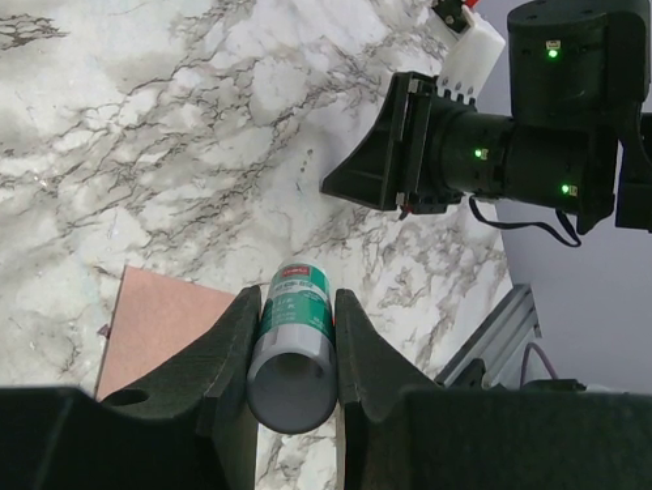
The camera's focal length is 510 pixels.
Kindly provide the distance between pixel x=531, y=62 and the green-labelled glue stick at x=294, y=340. A rough figure will do. Reply in plain English.
The estimated distance from the green-labelled glue stick at x=294, y=340 to pixel x=531, y=62 is 24 cm.
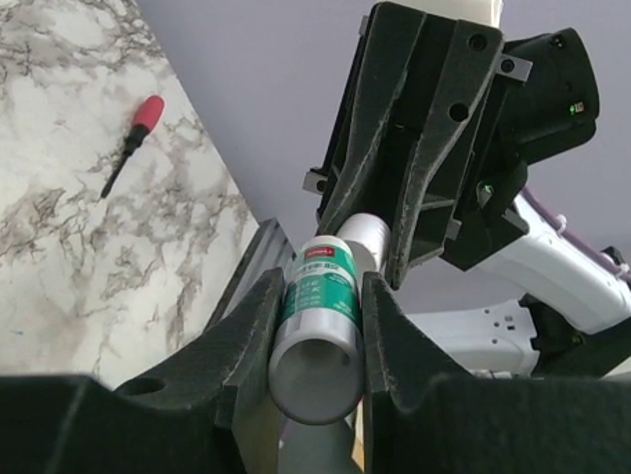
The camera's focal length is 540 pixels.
Kindly provide the distance between pixel x=328, y=135 and the green-and-white glue stick at x=324, y=305. A rough figure will do. Reply in plain English.
The estimated distance from the green-and-white glue stick at x=324, y=305 to pixel x=328, y=135 is 67 cm.
